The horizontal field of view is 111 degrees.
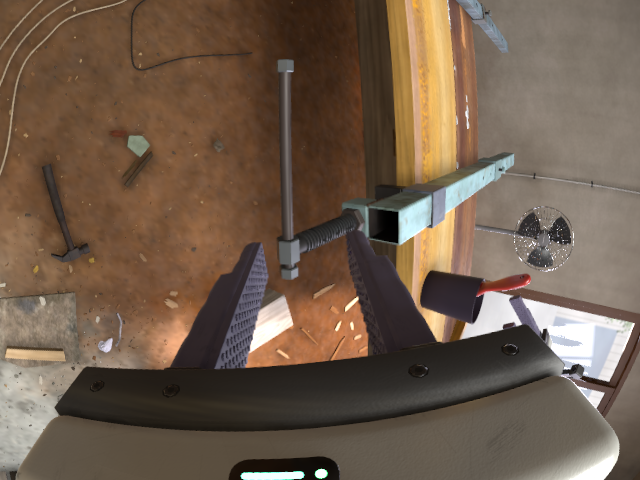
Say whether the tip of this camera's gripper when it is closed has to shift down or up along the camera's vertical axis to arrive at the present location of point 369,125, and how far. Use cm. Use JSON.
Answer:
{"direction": "up", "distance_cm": 25.0}

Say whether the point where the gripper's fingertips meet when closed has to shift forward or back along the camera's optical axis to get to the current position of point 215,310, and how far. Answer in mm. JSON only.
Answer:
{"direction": "back", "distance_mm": 82}

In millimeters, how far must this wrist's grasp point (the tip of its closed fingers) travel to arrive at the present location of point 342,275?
1646

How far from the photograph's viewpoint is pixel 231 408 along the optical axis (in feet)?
0.208

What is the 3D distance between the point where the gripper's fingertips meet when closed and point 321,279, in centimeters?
150.0

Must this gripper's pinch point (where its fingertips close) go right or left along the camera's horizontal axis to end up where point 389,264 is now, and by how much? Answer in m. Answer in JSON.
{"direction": "right", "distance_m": 0.041}

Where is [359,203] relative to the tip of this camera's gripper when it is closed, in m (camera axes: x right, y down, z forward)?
(0.061, -0.057, 0.222)

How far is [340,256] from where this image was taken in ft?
5.867

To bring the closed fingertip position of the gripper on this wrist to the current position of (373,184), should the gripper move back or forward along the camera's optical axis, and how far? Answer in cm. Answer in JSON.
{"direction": "forward", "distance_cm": 49.4}

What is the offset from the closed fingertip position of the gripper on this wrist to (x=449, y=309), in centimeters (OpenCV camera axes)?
(25.2, 12.2, 37.3)

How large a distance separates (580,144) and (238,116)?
2193 millimetres

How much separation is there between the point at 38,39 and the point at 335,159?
1.371 m

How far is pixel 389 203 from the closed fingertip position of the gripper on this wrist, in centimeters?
23.7

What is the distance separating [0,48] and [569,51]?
2881mm

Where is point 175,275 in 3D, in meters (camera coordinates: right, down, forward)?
(-0.497, 0.122, 1.061)

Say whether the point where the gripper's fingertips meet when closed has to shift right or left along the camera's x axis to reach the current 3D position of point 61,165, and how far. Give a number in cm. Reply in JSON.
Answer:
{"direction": "left", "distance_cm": 70.9}

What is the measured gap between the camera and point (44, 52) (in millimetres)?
579

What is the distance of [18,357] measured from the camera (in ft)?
2.056

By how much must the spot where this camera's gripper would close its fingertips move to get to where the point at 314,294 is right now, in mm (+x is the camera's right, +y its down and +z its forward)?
(-19, 266, 1447)

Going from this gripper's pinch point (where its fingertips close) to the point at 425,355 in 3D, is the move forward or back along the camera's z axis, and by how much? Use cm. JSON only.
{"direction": "back", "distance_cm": 13.5}
